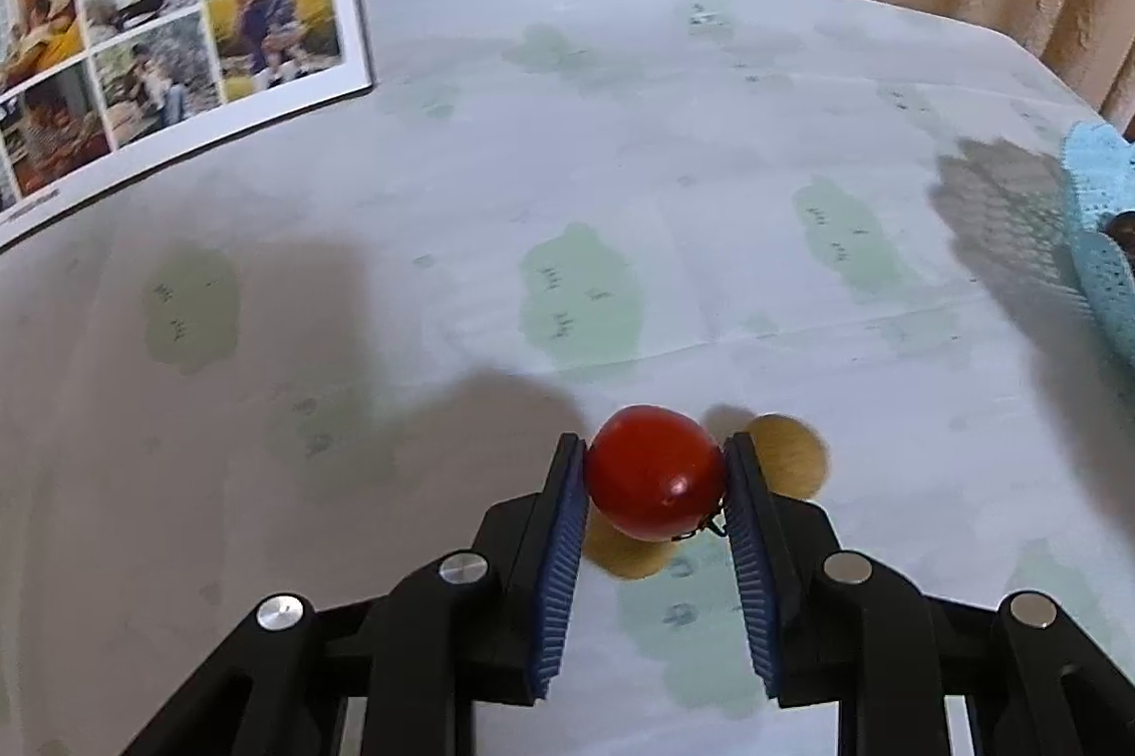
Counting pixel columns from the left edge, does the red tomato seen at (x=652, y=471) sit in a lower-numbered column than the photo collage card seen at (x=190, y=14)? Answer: No
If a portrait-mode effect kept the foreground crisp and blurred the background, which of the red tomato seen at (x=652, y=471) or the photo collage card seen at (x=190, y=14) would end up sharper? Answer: The red tomato
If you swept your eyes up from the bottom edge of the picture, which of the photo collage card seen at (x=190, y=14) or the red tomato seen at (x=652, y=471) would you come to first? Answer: The red tomato
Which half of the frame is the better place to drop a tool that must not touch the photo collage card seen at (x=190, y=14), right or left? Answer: Right
